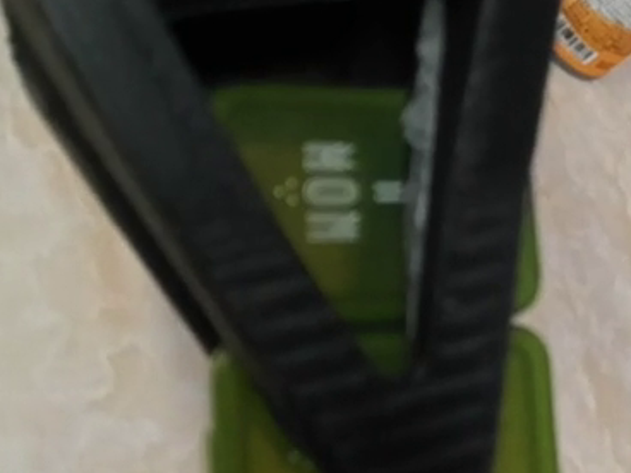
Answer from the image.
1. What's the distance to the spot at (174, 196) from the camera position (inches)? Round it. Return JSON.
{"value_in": 3}
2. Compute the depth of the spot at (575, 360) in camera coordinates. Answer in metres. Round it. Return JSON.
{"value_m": 0.34}
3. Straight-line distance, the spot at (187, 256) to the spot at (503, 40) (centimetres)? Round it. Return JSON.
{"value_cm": 4}
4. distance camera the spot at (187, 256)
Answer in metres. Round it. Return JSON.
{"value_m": 0.08}
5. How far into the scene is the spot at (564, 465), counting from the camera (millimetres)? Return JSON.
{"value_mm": 311}
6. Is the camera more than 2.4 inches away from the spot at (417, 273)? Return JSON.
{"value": true}
